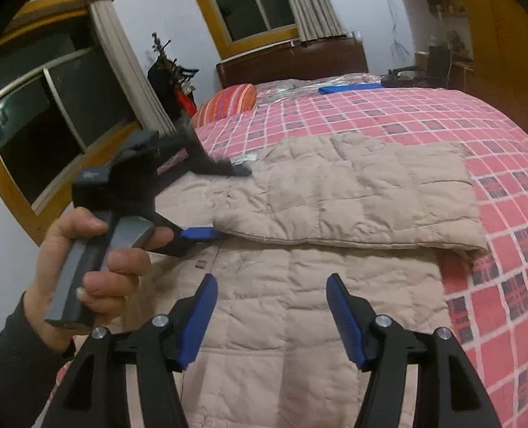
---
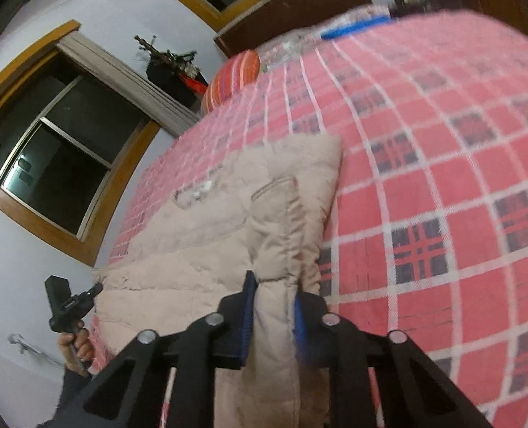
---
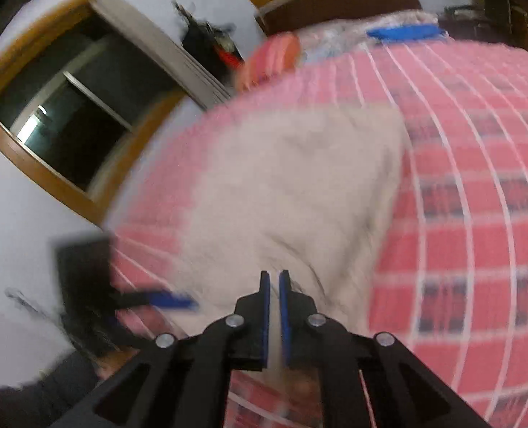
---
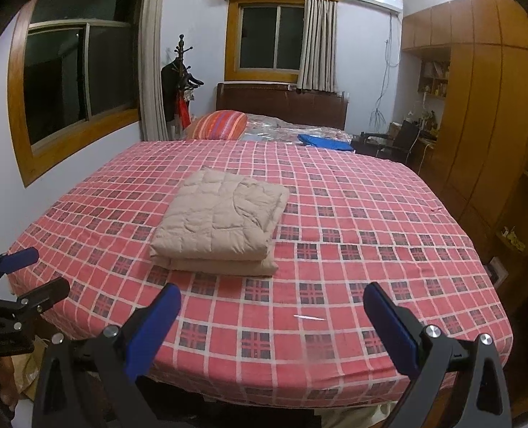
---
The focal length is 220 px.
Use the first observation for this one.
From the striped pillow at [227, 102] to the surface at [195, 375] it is one thousand seven hundred seventy-three millimetres.
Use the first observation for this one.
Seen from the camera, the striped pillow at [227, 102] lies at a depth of one thousand five hundred eighty-eight millimetres.
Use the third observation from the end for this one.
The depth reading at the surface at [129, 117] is one thousand nine hundred forty-one millimetres.
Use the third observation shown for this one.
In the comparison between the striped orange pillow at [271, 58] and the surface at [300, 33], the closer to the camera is the striped orange pillow at [271, 58].
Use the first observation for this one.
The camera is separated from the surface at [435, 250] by one hundred seventy millimetres.
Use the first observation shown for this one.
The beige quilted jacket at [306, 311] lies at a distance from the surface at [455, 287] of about one hundred forty-four millimetres.
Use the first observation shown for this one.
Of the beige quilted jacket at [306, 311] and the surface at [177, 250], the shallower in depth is the beige quilted jacket at [306, 311].
